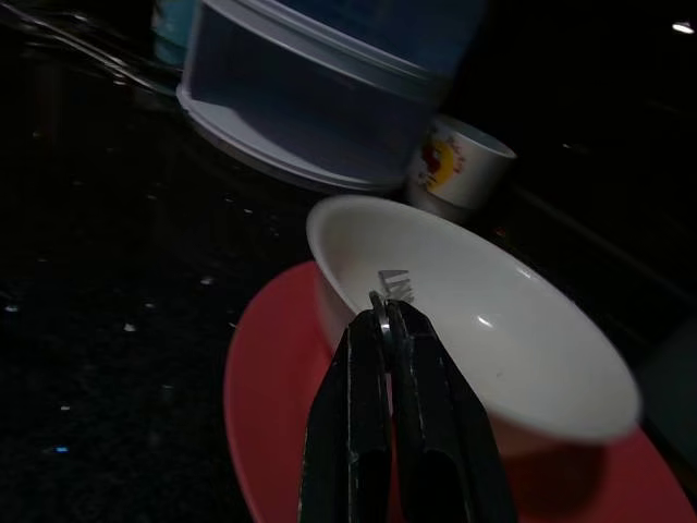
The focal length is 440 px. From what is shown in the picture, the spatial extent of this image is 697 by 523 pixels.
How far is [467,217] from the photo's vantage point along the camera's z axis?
416 millimetres

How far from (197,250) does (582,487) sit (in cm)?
20.6

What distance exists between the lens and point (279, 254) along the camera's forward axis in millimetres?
255

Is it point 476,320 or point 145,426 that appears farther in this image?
point 476,320

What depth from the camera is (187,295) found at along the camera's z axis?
0.195 metres

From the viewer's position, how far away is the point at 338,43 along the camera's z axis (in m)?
0.320

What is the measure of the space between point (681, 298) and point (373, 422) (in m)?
0.401

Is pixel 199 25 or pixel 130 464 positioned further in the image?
pixel 199 25

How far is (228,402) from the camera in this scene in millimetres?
140

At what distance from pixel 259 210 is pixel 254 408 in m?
0.175

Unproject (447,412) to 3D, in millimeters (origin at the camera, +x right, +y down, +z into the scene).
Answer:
(16, 26, 70)

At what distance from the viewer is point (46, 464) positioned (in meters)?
0.115

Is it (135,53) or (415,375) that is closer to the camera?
(415,375)

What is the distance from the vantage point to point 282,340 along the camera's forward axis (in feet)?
0.570

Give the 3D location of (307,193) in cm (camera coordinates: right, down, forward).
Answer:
(-3.3, -4.8, 35.5)

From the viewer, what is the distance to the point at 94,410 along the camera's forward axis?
0.133m
